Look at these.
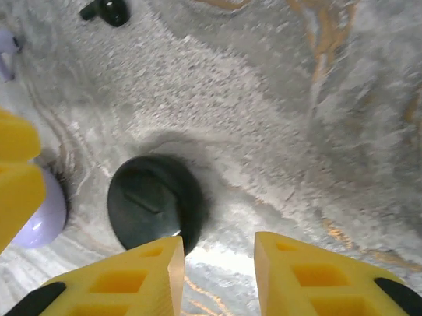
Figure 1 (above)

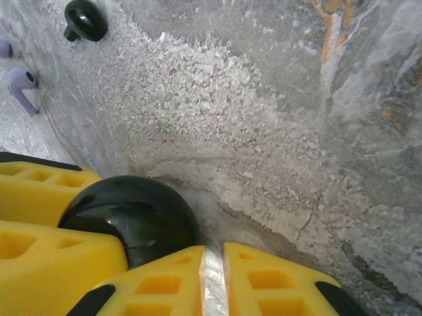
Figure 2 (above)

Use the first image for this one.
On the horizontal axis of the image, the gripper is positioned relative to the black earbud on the right.
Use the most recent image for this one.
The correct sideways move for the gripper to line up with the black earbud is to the left.
